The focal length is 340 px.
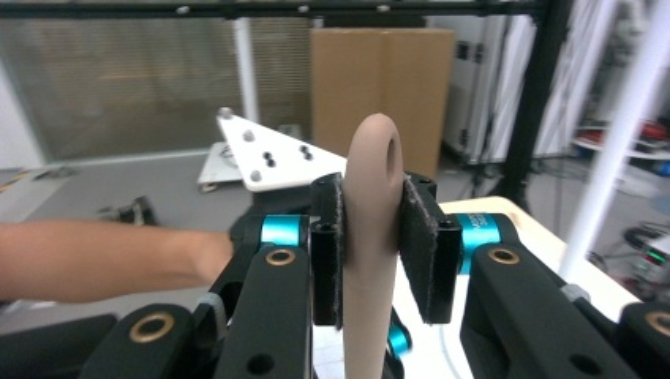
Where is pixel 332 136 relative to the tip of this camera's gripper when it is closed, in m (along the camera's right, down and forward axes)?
(-0.021, -0.287, 1.735)

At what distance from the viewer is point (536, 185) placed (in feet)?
7.009

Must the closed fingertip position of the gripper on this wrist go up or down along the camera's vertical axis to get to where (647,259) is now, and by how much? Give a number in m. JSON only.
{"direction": "down", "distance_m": 0.273}

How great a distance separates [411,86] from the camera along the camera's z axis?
5.847ft

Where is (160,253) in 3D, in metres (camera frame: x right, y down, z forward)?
(-0.157, 0.058, 0.308)

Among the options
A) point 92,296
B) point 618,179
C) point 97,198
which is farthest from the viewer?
point 618,179

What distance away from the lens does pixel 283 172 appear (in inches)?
7.25

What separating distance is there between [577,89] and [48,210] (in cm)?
320.9

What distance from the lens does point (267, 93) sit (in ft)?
8.112

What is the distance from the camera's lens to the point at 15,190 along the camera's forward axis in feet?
6.748

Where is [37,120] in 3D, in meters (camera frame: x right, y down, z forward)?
(-1.856, -0.425, 2.125)

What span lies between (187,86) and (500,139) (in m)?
1.951

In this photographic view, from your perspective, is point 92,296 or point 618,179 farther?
point 618,179

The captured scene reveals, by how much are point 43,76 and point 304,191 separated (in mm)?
2597

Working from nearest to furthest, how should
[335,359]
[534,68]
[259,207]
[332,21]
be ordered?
[259,207]
[335,359]
[534,68]
[332,21]

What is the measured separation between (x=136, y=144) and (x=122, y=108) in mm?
252

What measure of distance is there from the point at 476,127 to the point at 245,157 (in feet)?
7.069

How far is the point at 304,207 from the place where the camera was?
0.673ft

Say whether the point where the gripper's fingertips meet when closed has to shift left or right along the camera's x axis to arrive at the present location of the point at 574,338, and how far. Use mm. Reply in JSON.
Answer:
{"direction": "right", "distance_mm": 24}

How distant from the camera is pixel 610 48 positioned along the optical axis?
86.84 inches

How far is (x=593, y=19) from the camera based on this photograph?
202.5 cm

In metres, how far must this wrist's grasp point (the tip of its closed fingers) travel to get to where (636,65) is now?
0.267

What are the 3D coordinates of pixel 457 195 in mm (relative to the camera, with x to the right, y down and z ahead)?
(692, 35, 1938)

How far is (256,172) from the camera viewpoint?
18.0 centimetres

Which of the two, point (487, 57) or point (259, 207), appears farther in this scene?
point (487, 57)

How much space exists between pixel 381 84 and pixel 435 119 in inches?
14.54

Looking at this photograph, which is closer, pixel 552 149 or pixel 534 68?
pixel 534 68
